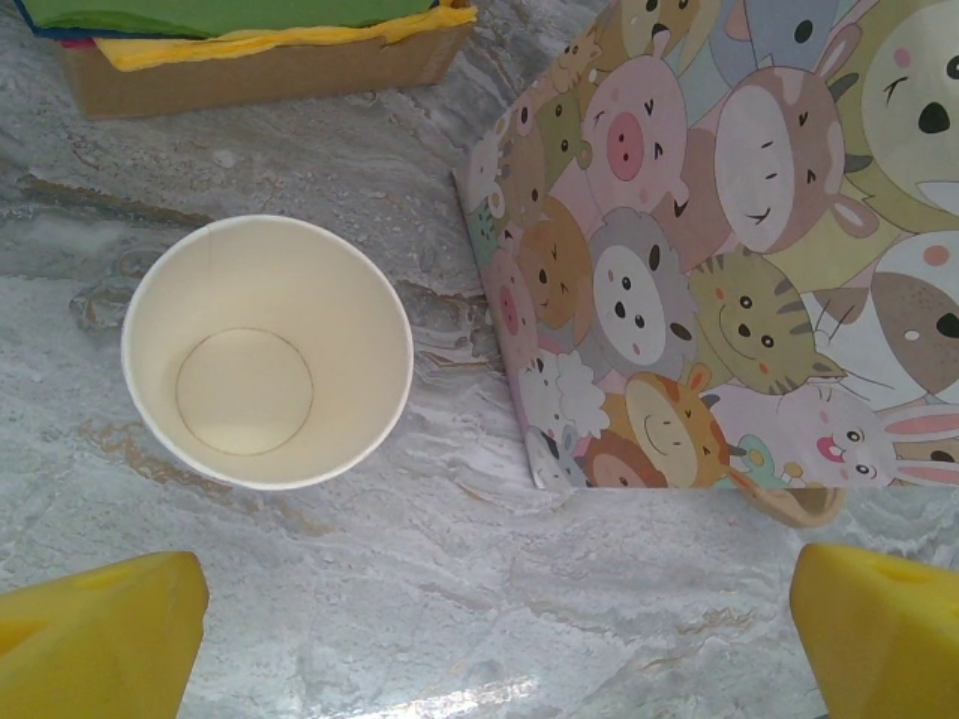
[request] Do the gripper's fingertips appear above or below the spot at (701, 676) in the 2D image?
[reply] above
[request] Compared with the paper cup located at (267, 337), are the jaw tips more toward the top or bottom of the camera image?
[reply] bottom
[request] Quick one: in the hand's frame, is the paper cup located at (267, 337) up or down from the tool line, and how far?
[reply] down: 4.1 centimetres
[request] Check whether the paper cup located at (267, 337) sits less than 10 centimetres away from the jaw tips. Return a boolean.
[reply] false
